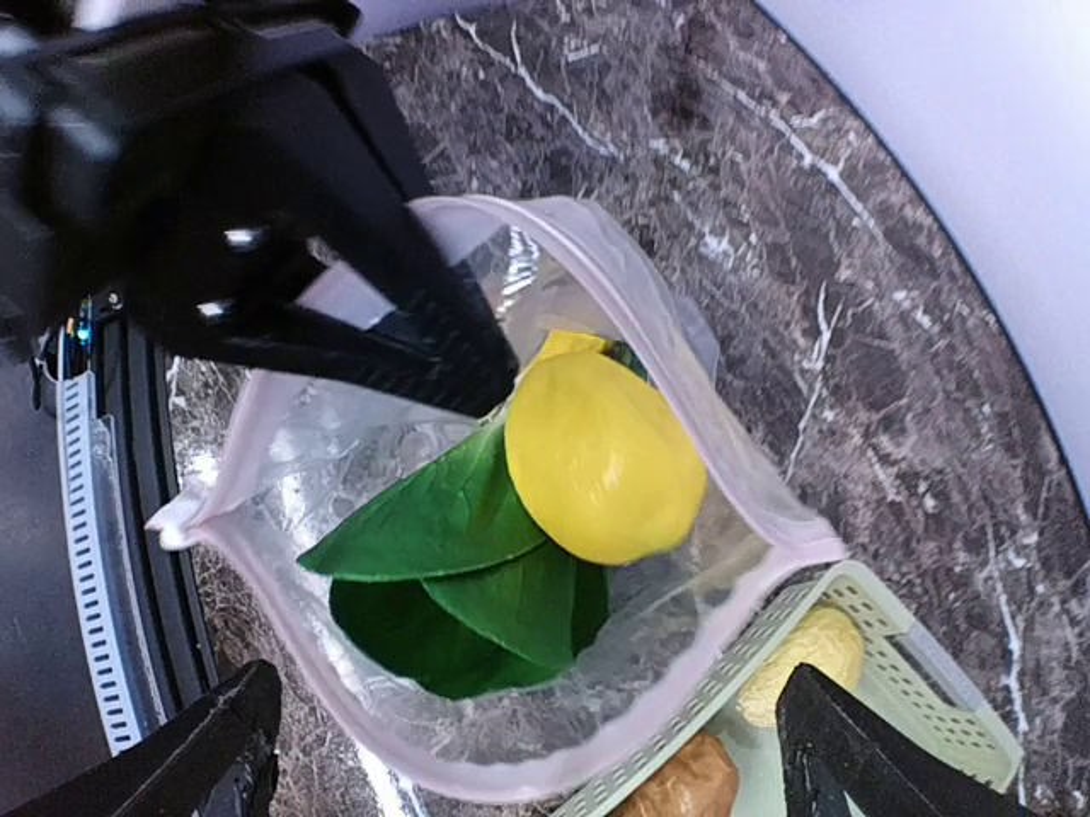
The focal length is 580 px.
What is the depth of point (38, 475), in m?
0.390
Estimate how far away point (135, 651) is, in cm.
34.5
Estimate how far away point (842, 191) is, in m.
0.457
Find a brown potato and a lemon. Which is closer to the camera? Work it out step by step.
Brown potato: pixel (694, 783), depth ≈ 26.6 cm
Lemon: pixel (603, 463), depth ≈ 18.1 cm
Depths: 18.1 < 26.6
Closer to the camera: lemon
